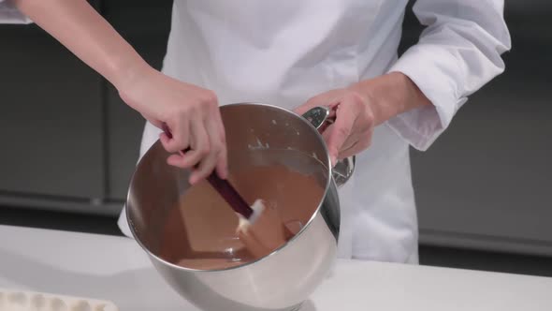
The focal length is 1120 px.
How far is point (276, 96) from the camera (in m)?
1.519
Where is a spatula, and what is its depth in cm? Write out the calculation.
Position in the image: (250, 216)
Edges: (163, 124), (278, 246)
Apparent size = sqrt((278 - 163)**2 + (246 - 124)**2) = 168 px
Real size ~ 19.3 cm
Depth = focal length * real size / apparent size = 1120 * 19.3 / 168 = 128.7 cm
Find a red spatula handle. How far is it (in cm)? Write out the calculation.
Position in the image: (223, 187)
Edges: (163, 124), (250, 215)
Apparent size = sqrt((250 - 163)**2 + (215 - 124)**2) = 126 px
Real size ~ 14.4 cm
Depth = focal length * real size / apparent size = 1120 * 14.4 / 126 = 128.0 cm
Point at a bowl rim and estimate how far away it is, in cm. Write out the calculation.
Position in the image: (257, 259)
Edges: (138, 243), (330, 158)
Apparent size = sqrt((330 - 138)**2 + (243 - 158)**2) = 210 px
Real size ~ 22.0 cm
Depth = focal length * real size / apparent size = 1120 * 22.0 / 210 = 117.3 cm
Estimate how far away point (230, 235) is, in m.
1.332
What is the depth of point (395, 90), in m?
1.483
